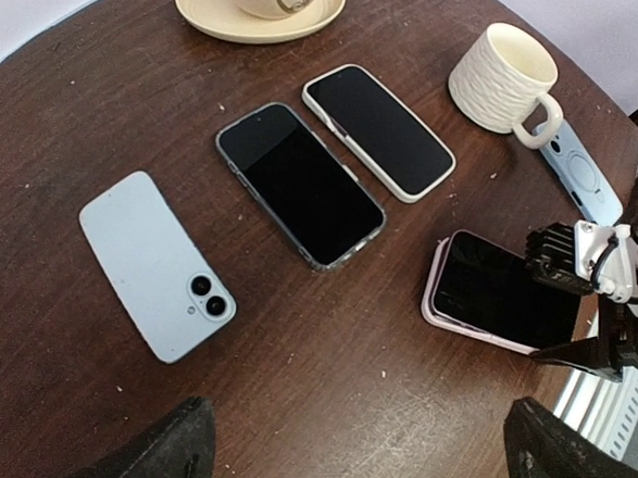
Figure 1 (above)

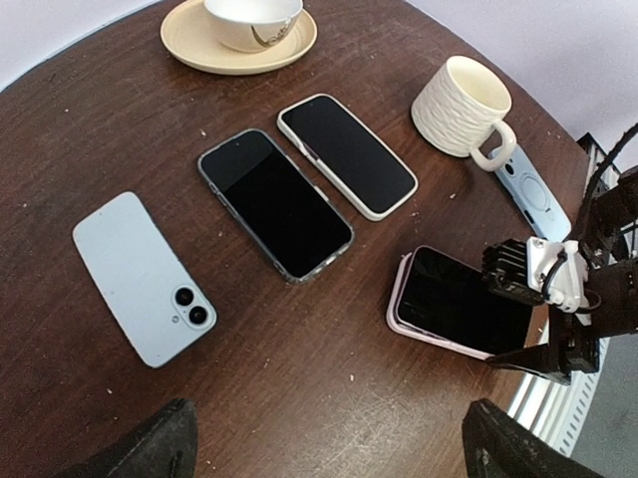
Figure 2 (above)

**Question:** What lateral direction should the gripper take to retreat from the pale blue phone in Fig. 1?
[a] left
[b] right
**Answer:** b

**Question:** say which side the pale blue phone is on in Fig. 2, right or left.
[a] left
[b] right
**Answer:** a

